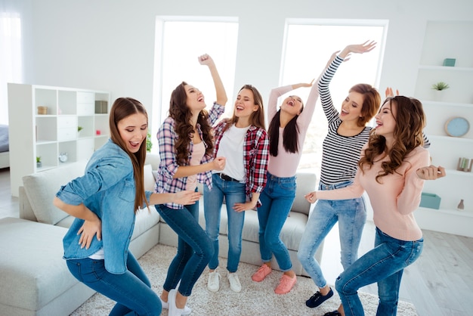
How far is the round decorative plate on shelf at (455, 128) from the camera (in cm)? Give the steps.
Opposite edges: (444, 126), (469, 126)
Physical span: about 33.2 cm
Apparent span = 469 - 444 = 25 px
Focal length: about 300 px
Distance = focal length * physical span / apparent span = 300 * 33.2 / 25 = 398.4 cm
